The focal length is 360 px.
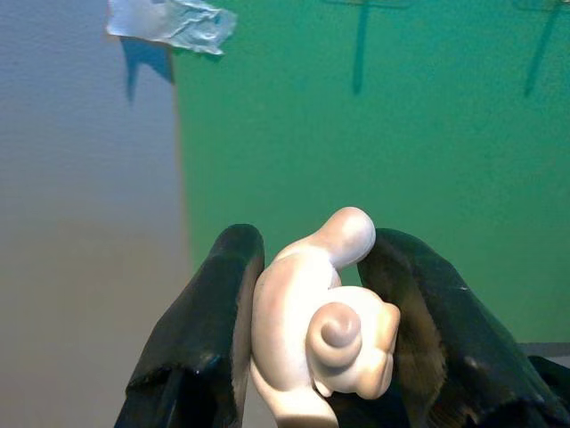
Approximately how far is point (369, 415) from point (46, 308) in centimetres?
34.2

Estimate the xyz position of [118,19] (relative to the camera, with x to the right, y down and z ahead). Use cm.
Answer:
(-8.7, -10.0, 18.3)

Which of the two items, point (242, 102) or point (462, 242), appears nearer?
point (242, 102)

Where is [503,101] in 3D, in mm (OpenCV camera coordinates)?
(135, -72, 225)

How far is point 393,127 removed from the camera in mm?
230

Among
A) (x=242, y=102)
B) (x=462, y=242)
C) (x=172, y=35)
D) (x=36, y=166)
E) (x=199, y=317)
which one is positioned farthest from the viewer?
(x=462, y=242)

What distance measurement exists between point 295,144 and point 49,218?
18.8cm

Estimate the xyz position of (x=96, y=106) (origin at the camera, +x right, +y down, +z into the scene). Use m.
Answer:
(-0.115, -0.065, 0.216)

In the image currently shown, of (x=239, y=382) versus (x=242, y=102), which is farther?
(x=242, y=102)

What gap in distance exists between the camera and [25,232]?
269 mm

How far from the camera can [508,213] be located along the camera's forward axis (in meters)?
0.276

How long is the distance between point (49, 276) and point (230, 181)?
0.182 metres

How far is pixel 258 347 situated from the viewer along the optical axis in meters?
0.076

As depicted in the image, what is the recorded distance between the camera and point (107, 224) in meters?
0.268

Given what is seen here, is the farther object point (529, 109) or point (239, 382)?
point (529, 109)

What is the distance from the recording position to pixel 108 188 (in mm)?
250

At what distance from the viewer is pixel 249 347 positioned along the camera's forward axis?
0.077m

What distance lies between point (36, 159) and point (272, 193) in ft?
0.510

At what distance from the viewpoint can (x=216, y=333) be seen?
0.061 metres

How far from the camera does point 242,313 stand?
0.071 meters

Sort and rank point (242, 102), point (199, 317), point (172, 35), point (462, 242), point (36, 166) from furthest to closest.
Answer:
point (462, 242), point (36, 166), point (242, 102), point (172, 35), point (199, 317)

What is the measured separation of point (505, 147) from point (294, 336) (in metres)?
0.236

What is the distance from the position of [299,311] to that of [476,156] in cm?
22.2
